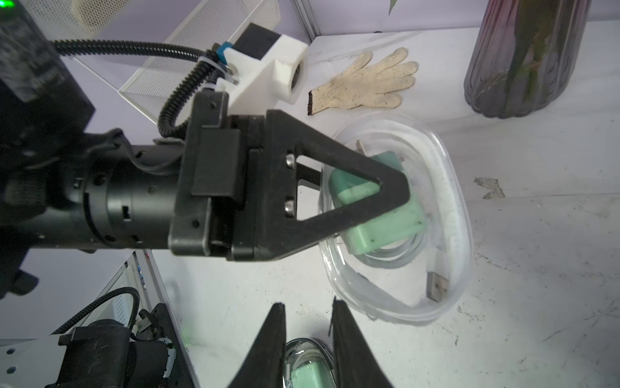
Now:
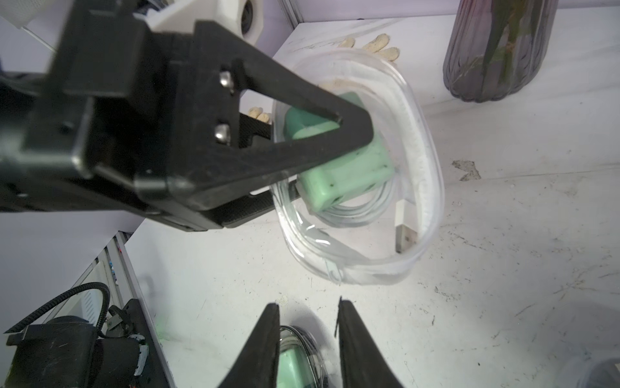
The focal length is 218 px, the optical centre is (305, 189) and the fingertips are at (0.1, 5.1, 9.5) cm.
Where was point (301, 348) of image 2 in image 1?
[323, 361]
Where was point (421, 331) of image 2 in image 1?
[444, 350]
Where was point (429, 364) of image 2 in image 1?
[453, 385]
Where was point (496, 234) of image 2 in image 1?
[521, 255]
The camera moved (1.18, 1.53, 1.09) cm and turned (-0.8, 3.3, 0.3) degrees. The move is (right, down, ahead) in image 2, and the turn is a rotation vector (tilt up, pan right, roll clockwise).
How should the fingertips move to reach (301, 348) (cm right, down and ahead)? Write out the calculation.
Same point in image 1: (323, 361)
Lens distortion: small, but non-square pixels can throw off triangulation
Depth ≈ 23.0 cm
Right of the camera ≈ -0.5 cm
Down from the camera ≈ 15.7 cm
From the fingertips = (right, down, depth) − fingertips = (-0.5, 15.7, 23.0) − (0.1, 5.1, 9.5) = (-0.6, 10.6, 13.5) cm
Would closing now pinch that exact spot? no
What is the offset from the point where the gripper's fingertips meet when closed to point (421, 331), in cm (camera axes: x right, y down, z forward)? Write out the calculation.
Same point in image 1: (444, 350)
Lens distortion: small
With the camera's turn undone = (444, 350) rotated by (0.8, -3.3, -0.3) degrees = (426, 339)
Shift in y = 339 − 331 = 8 px, too small to triangulate
Depth ≈ 21.7 cm
Right of the camera ≈ 11.5 cm
Down from the camera ≈ 13.2 cm
From the fingertips = (right, down, depth) − fingertips = (11.5, 13.2, 21.7) − (0.1, 5.1, 9.5) = (11.4, 8.1, 12.2) cm
Would closing now pinch that exact spot? no
